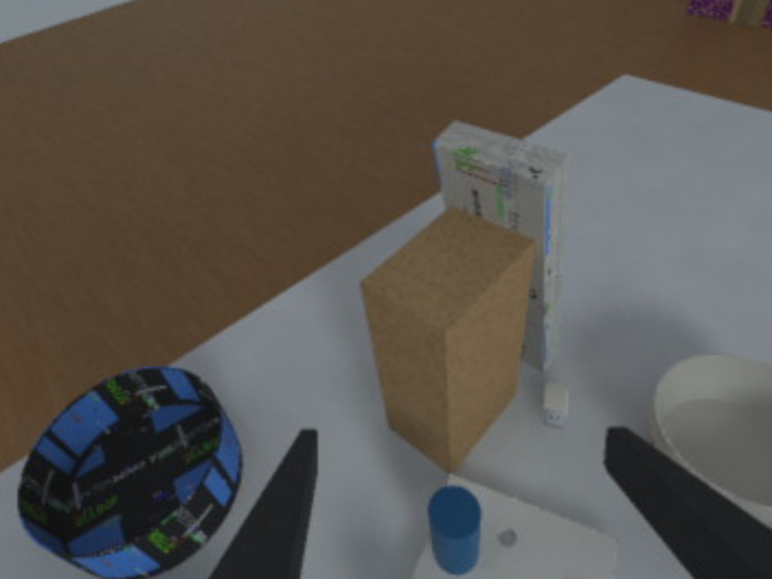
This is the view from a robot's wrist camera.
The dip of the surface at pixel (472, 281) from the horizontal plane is 1°.
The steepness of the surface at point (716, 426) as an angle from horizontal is 0°.
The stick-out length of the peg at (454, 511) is 6.2 centimeters.
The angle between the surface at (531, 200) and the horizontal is 79°.
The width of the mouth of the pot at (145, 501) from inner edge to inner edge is 13.6 centimeters.
